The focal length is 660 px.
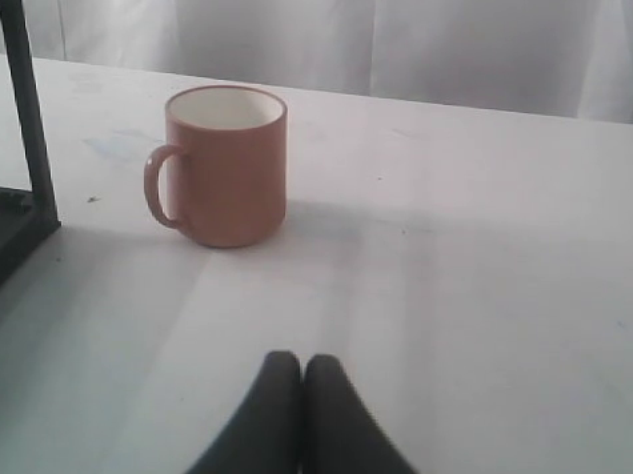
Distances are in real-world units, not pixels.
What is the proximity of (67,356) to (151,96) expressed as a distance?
393 millimetres

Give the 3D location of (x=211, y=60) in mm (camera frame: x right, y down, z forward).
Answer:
(-131, -220, 813)

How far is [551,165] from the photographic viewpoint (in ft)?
1.987

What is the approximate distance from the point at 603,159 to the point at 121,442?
508 millimetres

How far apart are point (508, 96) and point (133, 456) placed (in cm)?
63.3

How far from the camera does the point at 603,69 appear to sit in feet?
2.460

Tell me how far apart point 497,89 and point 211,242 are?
1.566 feet

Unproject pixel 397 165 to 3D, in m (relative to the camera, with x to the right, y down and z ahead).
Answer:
(0.073, -0.064, 0.588)

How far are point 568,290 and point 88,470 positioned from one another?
31.4 centimetres

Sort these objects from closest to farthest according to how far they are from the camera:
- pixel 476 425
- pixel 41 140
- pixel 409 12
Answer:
1. pixel 476 425
2. pixel 41 140
3. pixel 409 12

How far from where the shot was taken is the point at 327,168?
22.60 inches

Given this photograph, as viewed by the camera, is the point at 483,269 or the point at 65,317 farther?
the point at 483,269

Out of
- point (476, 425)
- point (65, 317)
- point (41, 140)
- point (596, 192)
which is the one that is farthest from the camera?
point (596, 192)

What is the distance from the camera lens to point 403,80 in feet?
2.628

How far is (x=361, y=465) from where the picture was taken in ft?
0.267

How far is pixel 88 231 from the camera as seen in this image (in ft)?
1.525

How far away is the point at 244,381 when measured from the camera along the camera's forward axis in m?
0.353

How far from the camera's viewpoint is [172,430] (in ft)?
1.058

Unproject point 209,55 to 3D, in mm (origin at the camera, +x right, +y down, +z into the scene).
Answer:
(-132, -226, 810)

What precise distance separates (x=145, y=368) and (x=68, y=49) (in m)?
0.634

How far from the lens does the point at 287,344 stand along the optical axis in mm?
379

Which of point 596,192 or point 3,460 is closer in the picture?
point 3,460

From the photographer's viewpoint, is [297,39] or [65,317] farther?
[297,39]
